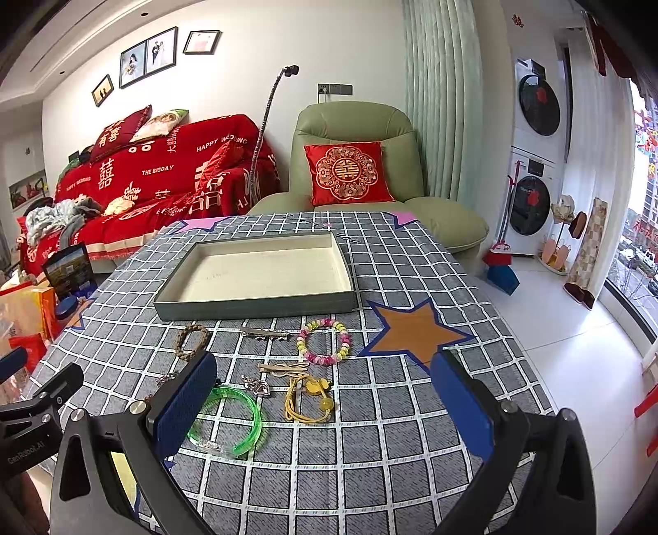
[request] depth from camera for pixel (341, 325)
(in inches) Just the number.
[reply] 12.3
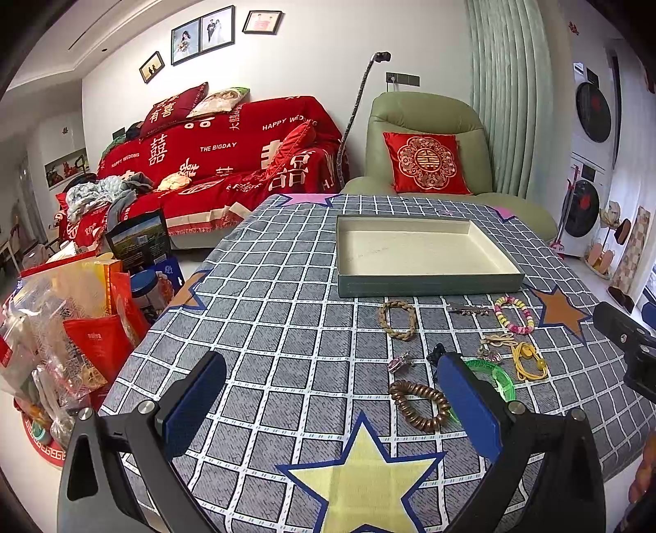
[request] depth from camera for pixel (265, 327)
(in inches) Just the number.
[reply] 11.3
